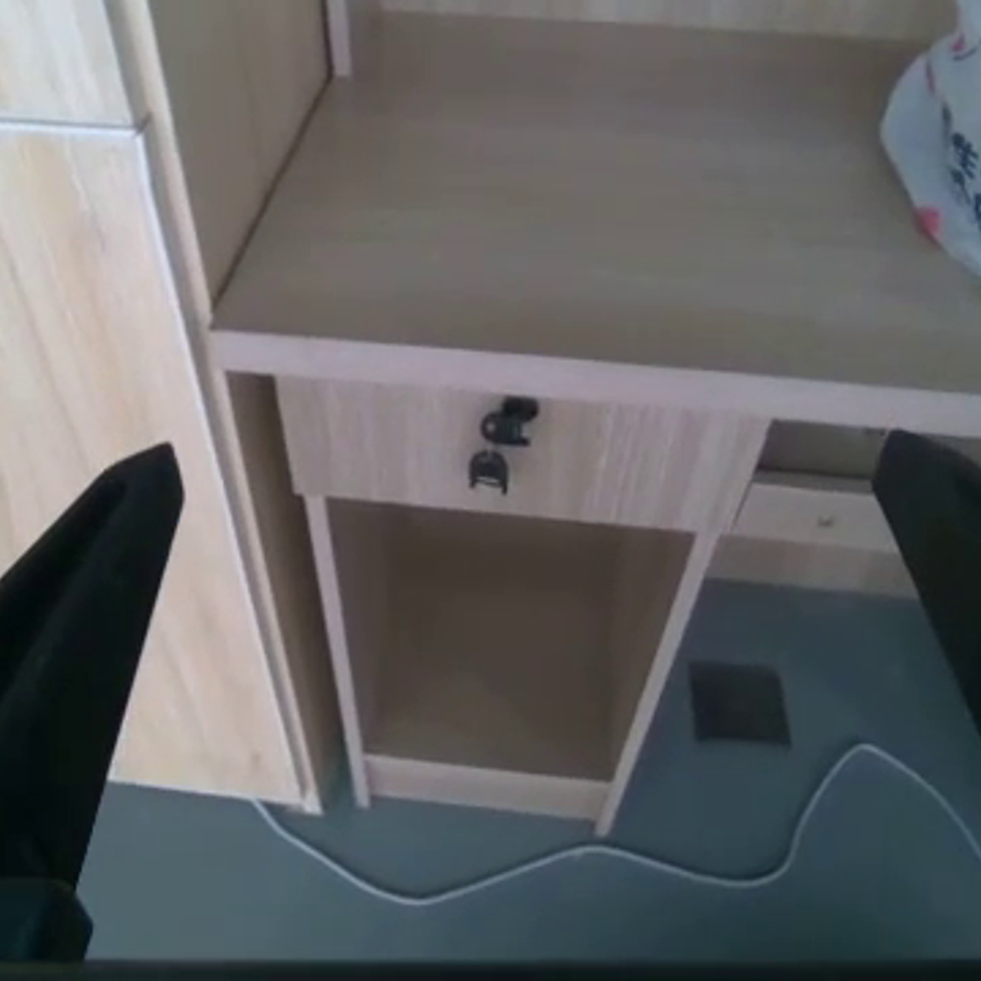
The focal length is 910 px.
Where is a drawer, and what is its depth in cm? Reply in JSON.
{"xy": [625, 464], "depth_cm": 54.3}
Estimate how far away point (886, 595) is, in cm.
118.5
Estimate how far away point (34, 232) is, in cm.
45.4
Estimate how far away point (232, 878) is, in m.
0.954
